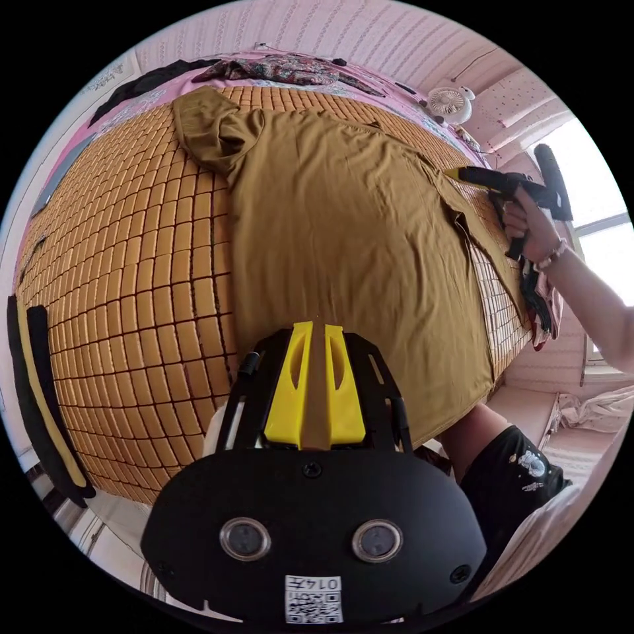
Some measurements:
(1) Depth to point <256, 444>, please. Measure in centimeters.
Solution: 5.6 cm.
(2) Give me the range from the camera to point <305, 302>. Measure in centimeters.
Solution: 18.7 cm.
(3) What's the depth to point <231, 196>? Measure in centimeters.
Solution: 17.3 cm.
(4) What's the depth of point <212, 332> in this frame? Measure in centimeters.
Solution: 15.9 cm.
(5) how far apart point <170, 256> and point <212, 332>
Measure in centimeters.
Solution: 9.6 cm.
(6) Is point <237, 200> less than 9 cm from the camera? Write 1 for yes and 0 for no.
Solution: 0
